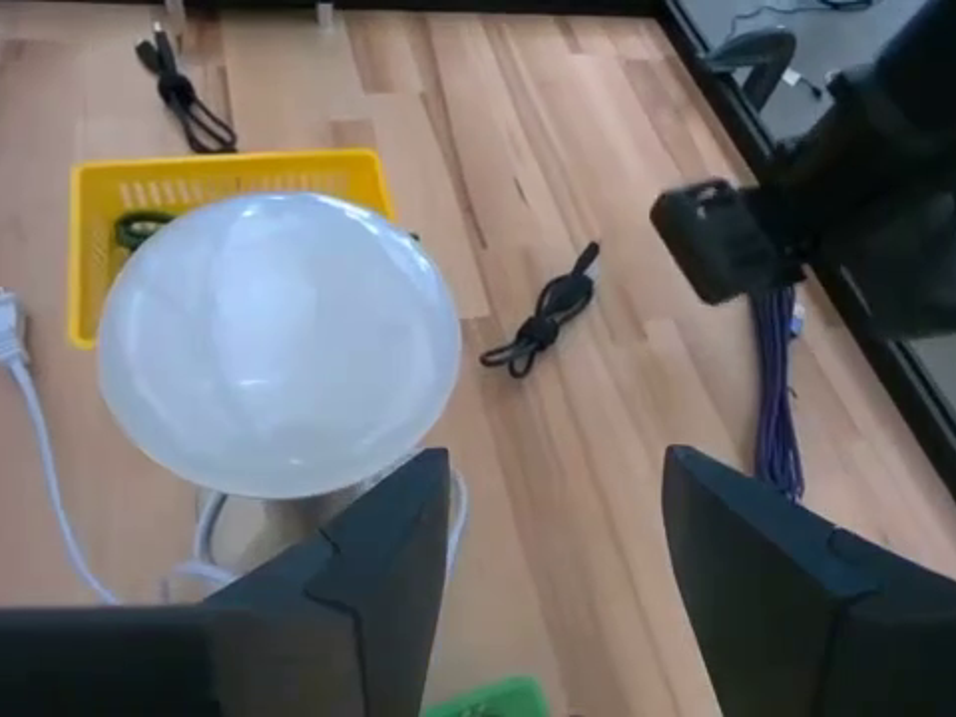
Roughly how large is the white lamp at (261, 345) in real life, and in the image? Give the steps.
Actual size ≈ 9.0 cm
Endpoints: (98, 345), (459, 345)
Size in the image = 459 - 98 = 361 px
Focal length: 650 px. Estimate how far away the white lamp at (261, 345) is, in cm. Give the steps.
Distance = focal length * actual size / size in the image = 650 * 9.0 / 361 = 16.2 cm
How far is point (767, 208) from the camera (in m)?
0.30
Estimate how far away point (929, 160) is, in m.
0.25
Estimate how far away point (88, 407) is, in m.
0.31
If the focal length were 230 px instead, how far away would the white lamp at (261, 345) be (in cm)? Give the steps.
Distance = focal length * actual size / size in the image = 230 * 9.0 / 361 = 5.7 cm
